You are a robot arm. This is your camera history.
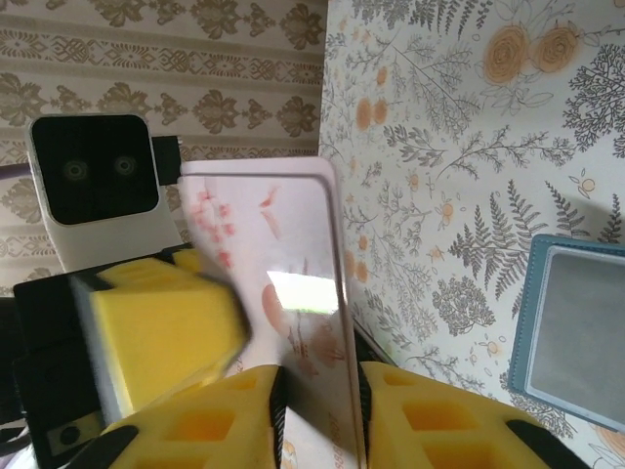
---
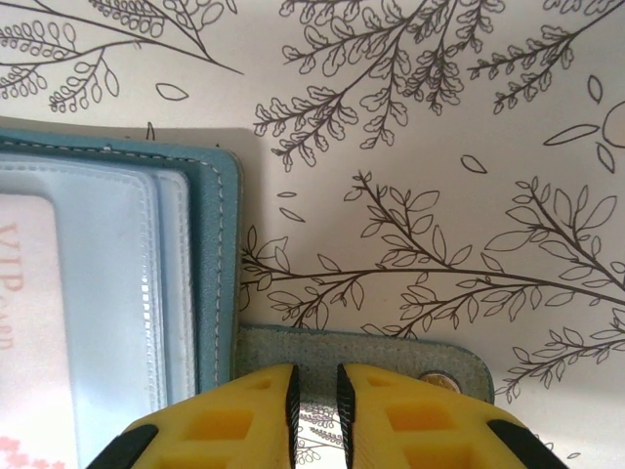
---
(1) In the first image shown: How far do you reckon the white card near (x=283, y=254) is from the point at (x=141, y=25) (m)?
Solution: It's about 0.599 m.
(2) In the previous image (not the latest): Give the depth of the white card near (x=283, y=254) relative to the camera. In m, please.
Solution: It's about 0.083 m away.
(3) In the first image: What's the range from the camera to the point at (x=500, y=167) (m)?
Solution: About 0.287 m from the camera.
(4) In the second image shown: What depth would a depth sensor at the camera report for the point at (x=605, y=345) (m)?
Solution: Its depth is about 0.083 m.
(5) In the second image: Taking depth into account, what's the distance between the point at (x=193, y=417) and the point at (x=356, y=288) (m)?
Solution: approx 0.041 m
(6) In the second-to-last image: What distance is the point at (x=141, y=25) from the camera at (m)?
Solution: Estimated at 0.540 m.
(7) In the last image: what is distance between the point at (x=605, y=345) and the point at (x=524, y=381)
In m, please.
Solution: That's roughly 0.019 m.
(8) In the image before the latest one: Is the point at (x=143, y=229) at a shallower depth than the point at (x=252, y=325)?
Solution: no
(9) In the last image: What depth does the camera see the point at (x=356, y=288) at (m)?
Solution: About 0.085 m from the camera.
